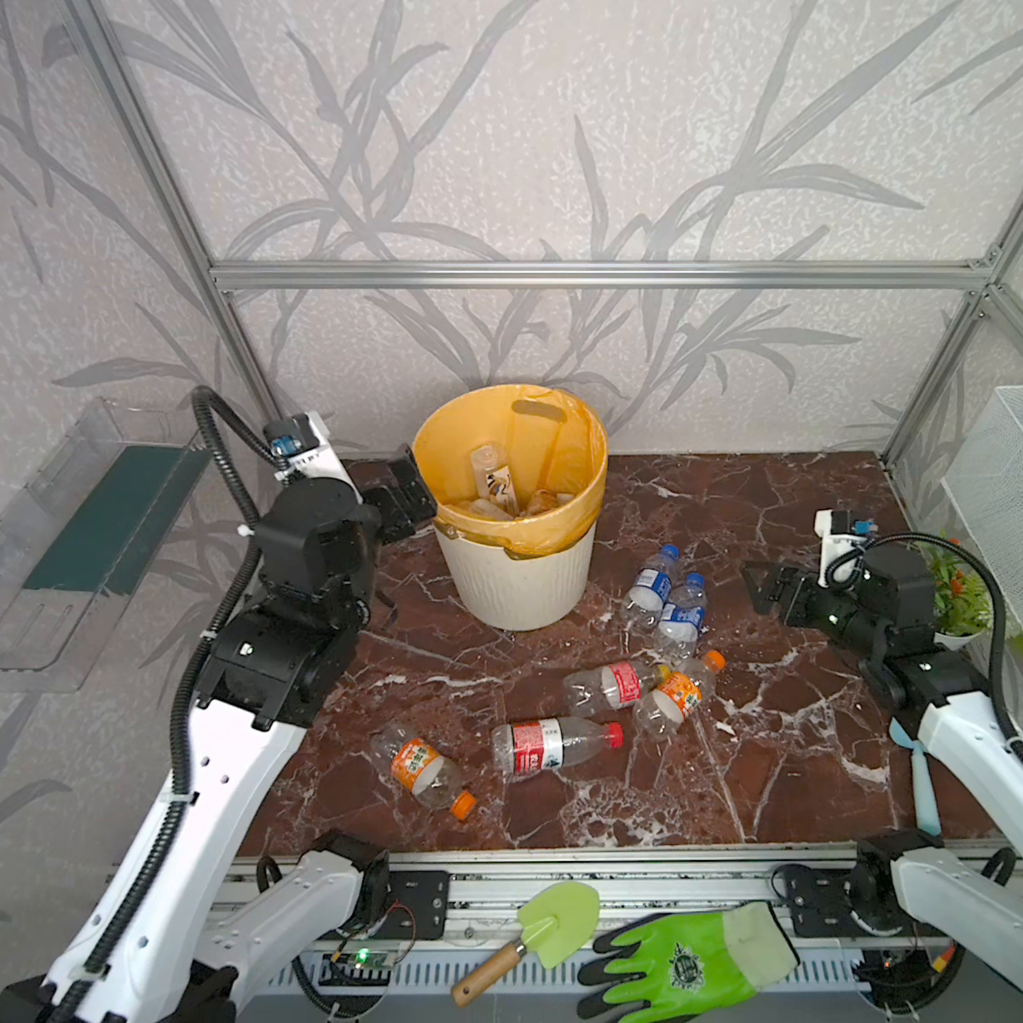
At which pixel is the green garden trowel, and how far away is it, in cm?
(554, 921), 73.2 cm
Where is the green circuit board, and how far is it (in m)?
(358, 960), 0.719 m
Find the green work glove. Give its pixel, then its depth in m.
(666, 967), 0.697 m
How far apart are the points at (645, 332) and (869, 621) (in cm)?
61.9
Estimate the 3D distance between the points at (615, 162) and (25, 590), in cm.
86.9
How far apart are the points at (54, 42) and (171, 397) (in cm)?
41.5
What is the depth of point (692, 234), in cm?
93.6
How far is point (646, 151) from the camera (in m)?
0.849
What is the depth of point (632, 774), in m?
0.850
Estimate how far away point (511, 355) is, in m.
1.104
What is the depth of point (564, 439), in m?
0.941
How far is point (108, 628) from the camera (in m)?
0.623
